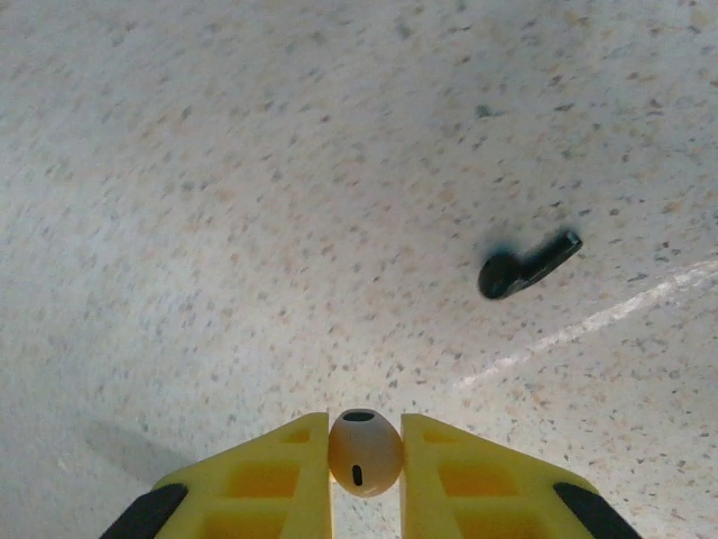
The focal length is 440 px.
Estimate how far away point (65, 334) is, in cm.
24.2
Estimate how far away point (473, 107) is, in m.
0.124
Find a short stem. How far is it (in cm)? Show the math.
Location: (530, 265)
Opposite edges: (478, 284), (580, 239)
Size in the image = sqrt((580 - 478)^2 + (284 - 239)^2) = 111 px
Physical size ≈ 3.2 cm
Distance from the camera = focal length * physical size / size in the image = 440 * 3.2 / 111 = 12.7 cm
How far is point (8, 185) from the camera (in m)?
0.200
